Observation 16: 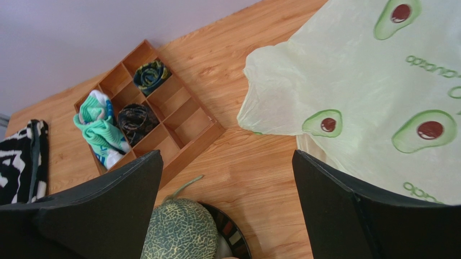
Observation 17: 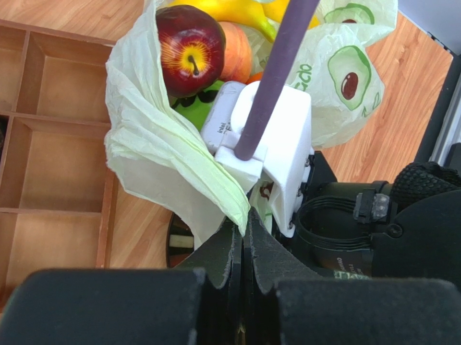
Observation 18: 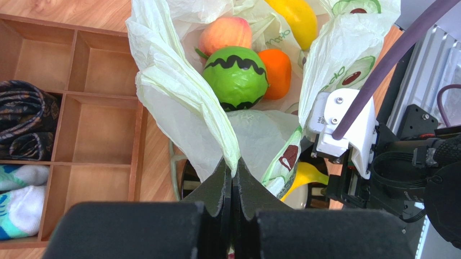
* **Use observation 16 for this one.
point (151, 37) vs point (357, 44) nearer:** point (357, 44)
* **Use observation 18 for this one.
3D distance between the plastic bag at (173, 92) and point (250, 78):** 149 mm
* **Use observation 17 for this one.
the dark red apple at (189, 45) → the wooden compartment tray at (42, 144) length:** 200 mm
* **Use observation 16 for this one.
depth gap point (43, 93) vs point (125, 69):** 154 mm
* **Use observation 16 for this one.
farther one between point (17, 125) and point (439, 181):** point (17, 125)
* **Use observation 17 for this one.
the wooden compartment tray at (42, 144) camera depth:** 324 mm
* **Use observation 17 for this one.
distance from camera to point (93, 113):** 343 mm
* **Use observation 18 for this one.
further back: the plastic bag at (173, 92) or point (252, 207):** the plastic bag at (173, 92)
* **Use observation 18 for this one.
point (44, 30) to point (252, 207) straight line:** 363 mm
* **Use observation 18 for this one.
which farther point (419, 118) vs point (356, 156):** point (419, 118)
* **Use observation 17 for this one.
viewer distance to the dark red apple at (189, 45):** 226 mm
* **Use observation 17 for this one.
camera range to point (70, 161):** 328 mm
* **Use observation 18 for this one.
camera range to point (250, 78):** 267 mm
